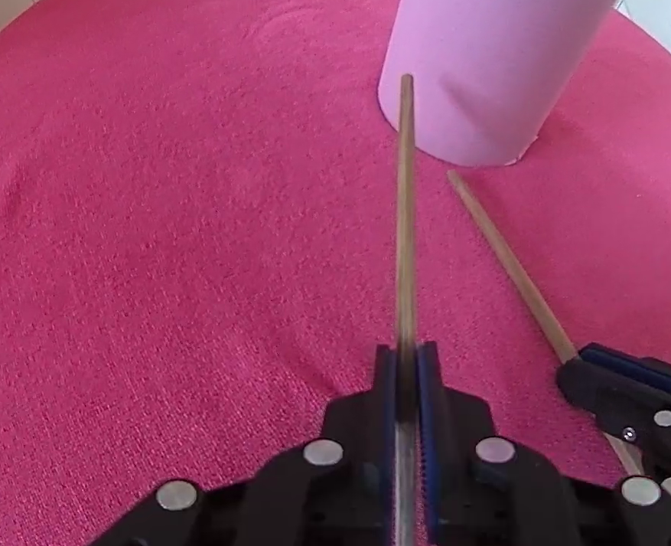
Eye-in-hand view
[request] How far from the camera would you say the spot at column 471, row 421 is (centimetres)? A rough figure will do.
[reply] 8 centimetres.
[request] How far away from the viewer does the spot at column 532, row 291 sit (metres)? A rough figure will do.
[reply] 0.17 metres.
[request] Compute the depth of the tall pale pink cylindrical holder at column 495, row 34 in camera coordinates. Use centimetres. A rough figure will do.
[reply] 15 centimetres.
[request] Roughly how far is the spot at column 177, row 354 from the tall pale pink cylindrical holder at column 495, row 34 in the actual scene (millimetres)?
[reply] 157 millimetres.
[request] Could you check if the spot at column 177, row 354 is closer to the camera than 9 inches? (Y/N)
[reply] Y.
